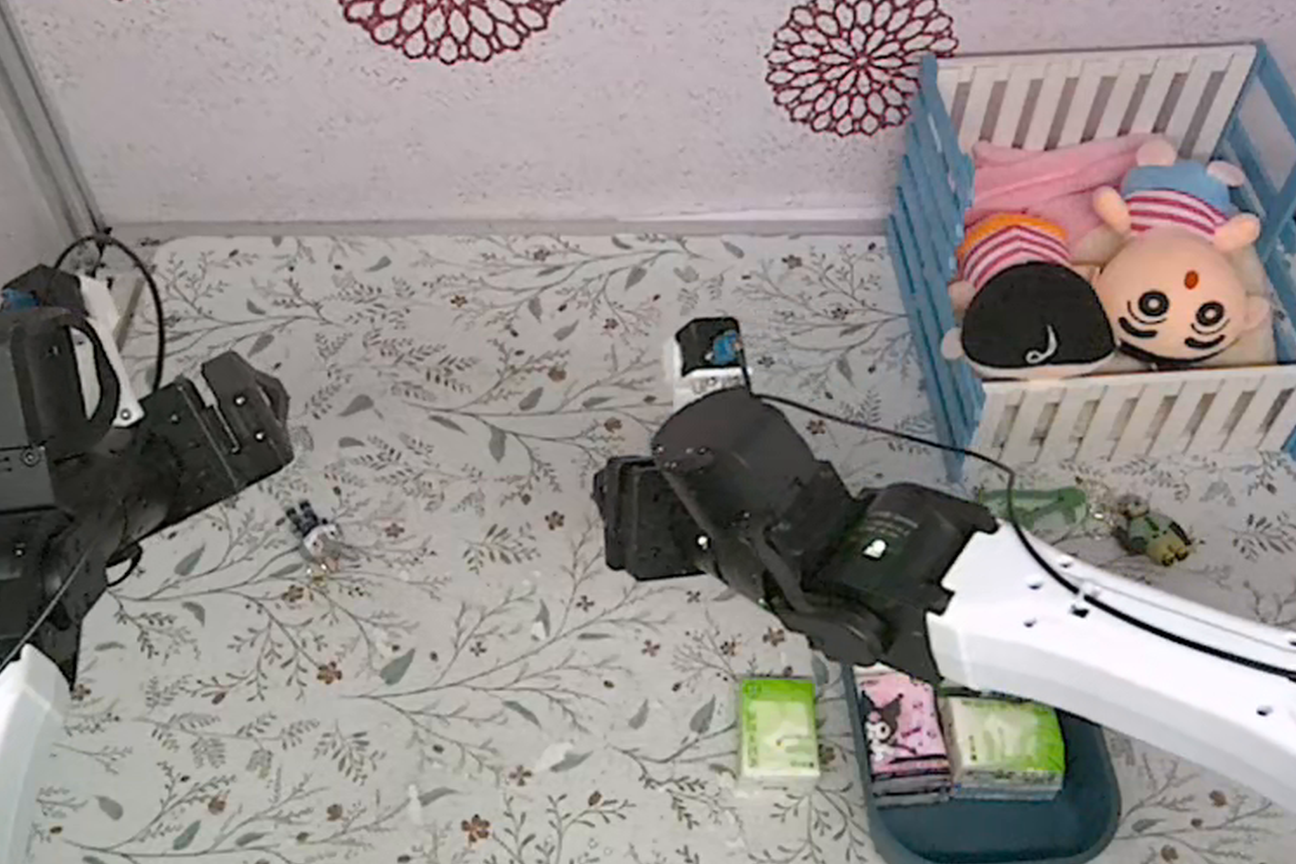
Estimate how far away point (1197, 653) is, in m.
0.50
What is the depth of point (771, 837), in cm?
87.8
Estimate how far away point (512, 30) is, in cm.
112.4
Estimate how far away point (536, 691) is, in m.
0.94
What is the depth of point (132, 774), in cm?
90.6
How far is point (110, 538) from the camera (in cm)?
59.3
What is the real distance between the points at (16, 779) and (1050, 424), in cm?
79.5
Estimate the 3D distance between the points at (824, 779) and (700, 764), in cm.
8.7
